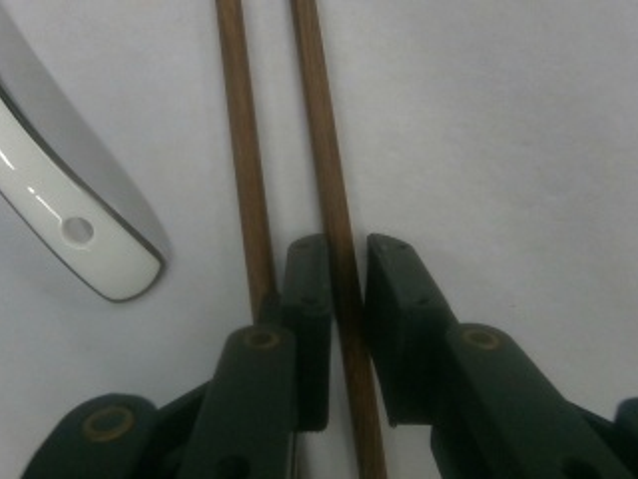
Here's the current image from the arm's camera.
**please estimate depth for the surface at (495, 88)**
Around 109 mm.

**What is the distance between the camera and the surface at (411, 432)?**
Roughly 114 mm.

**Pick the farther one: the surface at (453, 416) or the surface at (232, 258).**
The surface at (232, 258).

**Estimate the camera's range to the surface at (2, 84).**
The depth is 100 mm.

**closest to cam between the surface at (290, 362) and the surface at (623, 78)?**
That would be the surface at (290, 362).

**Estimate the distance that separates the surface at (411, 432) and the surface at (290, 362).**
About 68 mm apart.

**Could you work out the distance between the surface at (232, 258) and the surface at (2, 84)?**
Roughly 68 mm.

